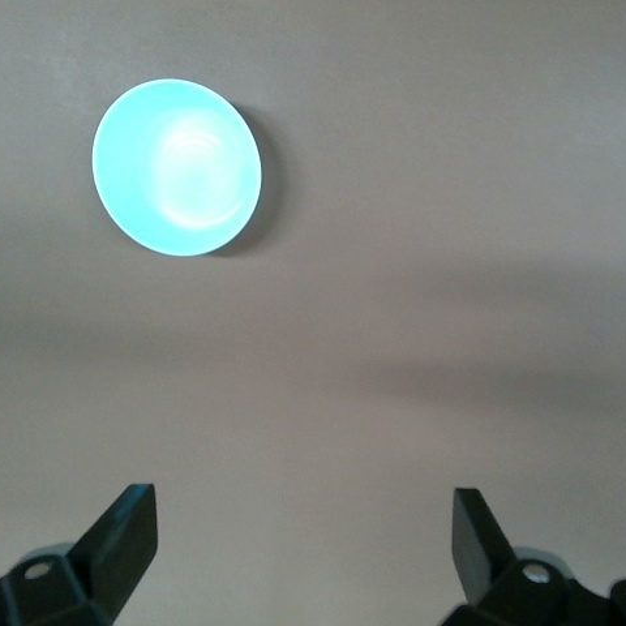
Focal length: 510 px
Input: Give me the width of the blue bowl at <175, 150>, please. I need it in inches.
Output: approx. 4.6 in
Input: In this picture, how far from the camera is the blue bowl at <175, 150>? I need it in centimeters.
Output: approx. 38.4 cm
